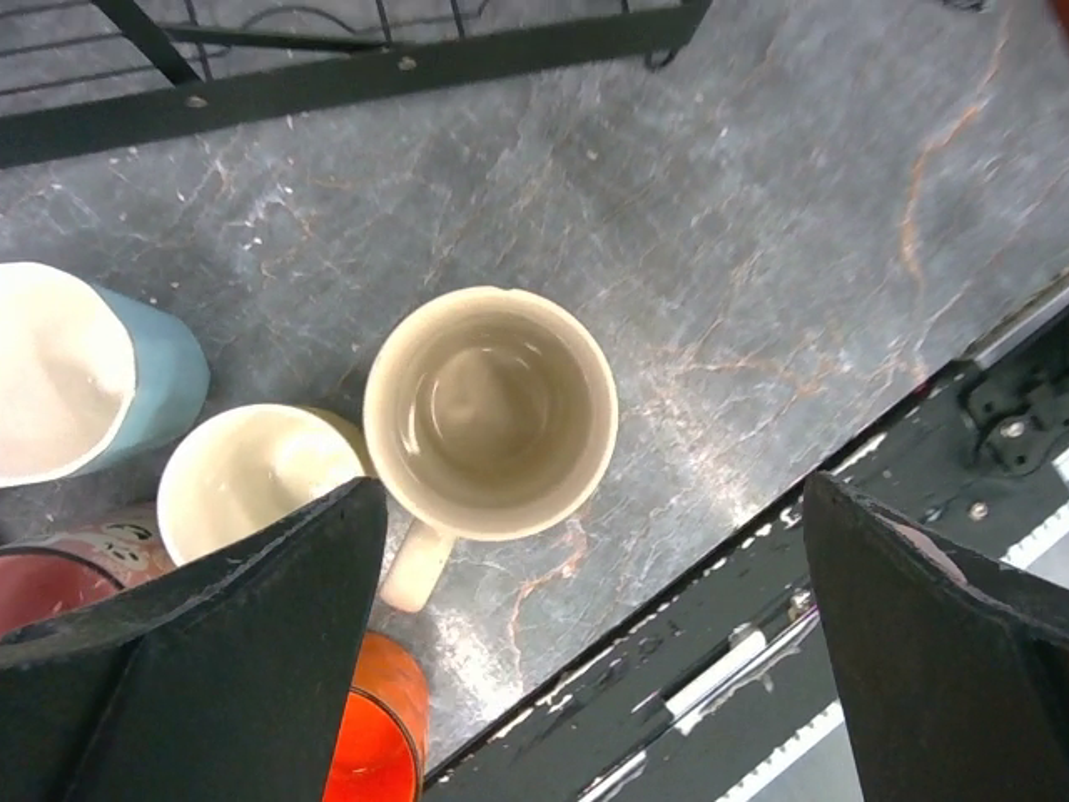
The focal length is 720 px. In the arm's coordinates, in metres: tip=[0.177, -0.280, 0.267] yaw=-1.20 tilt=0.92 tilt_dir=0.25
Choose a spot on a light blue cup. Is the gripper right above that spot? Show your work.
Light blue cup: at (45, 376)
Going straight down, the gripper lands at: (525, 449)
Error right in the picture ≈ -0.225 m
Error up in the picture ≈ 0.036 m
Picture right, in the arm's axes = (cos(yaw), sin(yaw)) = (cos(-1.20), sin(-1.20)) = (0.362, -0.932)
Picture up, in the arm's axes = (-sin(yaw), cos(yaw)) = (0.932, 0.362)
Move = error right × picture right + error up × picture up = -0.225 × (0.362, -0.932) + 0.036 × (0.932, 0.362) = (-0.048, 0.223) m
Target = tip + move = (0.177, -0.280) + (-0.048, 0.223) = (0.129, -0.057) m
Distance to move = √((-0.048)² + 0.223²) = 0.228 m
Lined up (within 0.02 m)? 0.228 ≥ 0.02, so no
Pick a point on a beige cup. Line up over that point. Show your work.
Beige cup: at (488, 401)
Going straight down, the gripper lands at: (525, 449)
Error right in the picture ≈ -0.020 m
Error up in the picture ≈ 0.026 m
Picture right, in the arm's axes = (cos(yaw), sin(yaw)) = (cos(-1.20), sin(-1.20)) = (0.362, -0.932)
Picture up, in the arm's axes = (-sin(yaw), cos(yaw)) = (0.932, 0.362)
Move = error right × picture right + error up × picture up = -0.020 × (0.362, -0.932) + 0.026 × (0.932, 0.362) = (0.017, 0.028) m
Target = tip + move = (0.177, -0.280) + (0.017, 0.028) = (0.194, -0.252) m
Distance to move = √(0.017² + 0.028²) = 0.033 m
Lined up before moving (within 0.02 m)? 0.033 ≥ 0.02, so no
